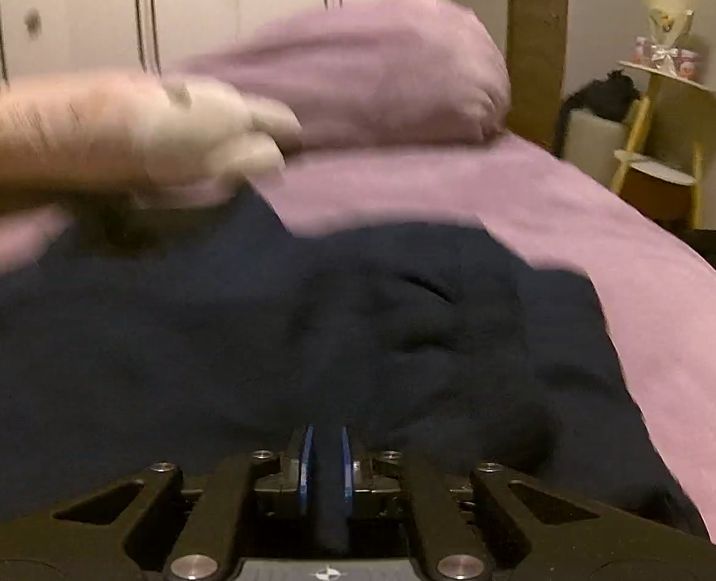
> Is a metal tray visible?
no
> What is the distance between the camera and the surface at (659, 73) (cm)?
~127.8 cm
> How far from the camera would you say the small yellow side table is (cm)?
~163.7 cm
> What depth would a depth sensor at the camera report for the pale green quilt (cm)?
No pale green quilt in view, so I can't say.
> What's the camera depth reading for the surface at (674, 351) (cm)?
~24.3 cm
